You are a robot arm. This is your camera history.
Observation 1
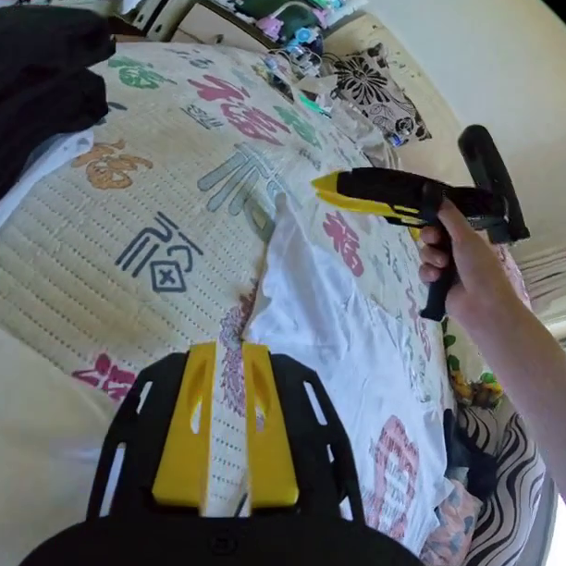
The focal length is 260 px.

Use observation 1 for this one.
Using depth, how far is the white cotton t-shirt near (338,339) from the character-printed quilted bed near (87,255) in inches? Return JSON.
{"answer_in": 11.2}

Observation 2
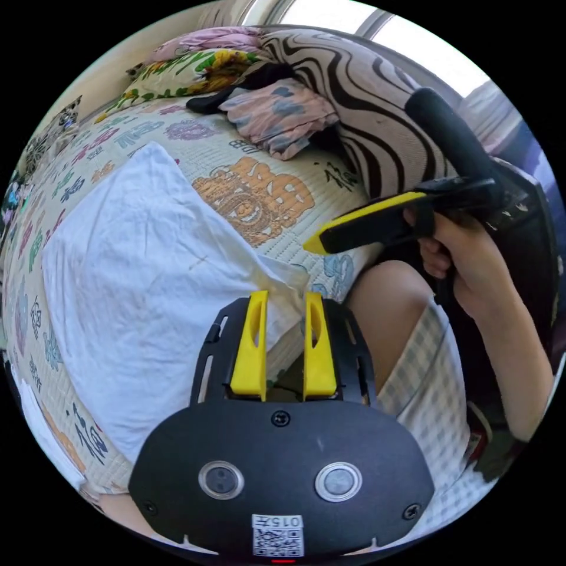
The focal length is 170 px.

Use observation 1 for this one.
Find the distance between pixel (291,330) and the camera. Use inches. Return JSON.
{"answer_in": 10.2}

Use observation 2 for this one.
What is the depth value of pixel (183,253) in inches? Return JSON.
{"answer_in": 6.2}

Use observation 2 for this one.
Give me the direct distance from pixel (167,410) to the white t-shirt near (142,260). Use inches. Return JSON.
{"answer_in": 6.5}

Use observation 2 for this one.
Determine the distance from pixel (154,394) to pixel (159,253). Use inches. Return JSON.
{"answer_in": 6.0}

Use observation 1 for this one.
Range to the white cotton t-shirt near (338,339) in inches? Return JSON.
{"answer_in": 12.7}

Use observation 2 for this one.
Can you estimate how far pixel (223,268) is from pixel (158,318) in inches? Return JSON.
{"answer_in": 3.4}

